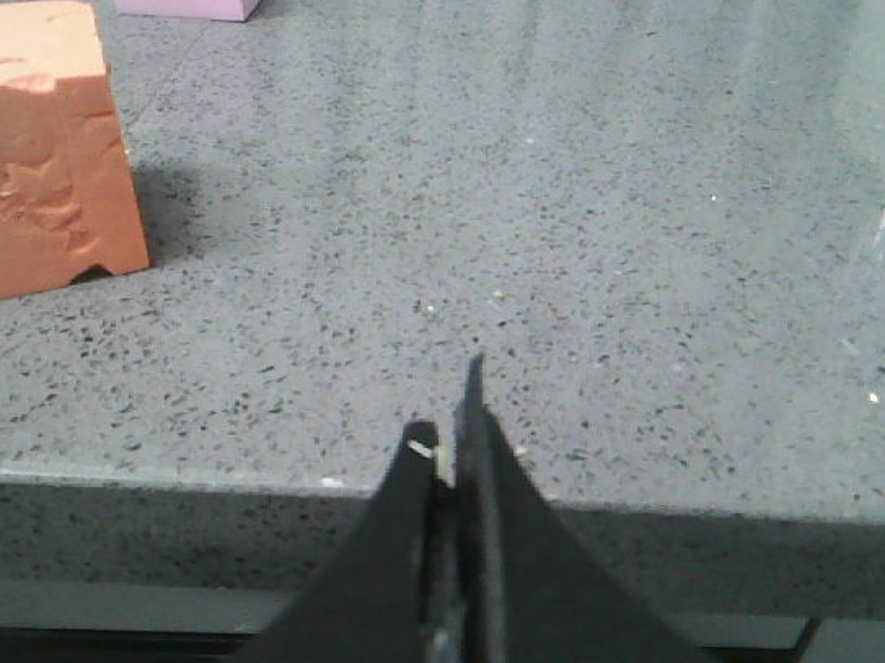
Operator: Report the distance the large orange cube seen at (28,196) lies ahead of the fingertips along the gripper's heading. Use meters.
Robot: Roughly 0.098 m ahead of the tips.
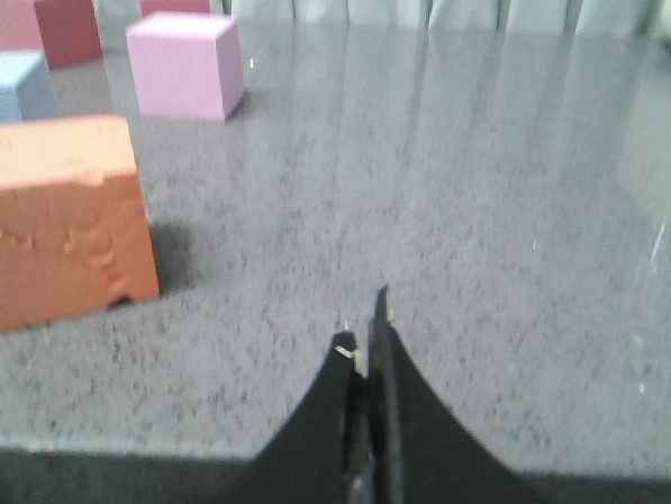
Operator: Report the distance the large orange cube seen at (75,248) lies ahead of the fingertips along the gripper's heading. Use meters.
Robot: Roughly 0.096 m ahead of the tips.
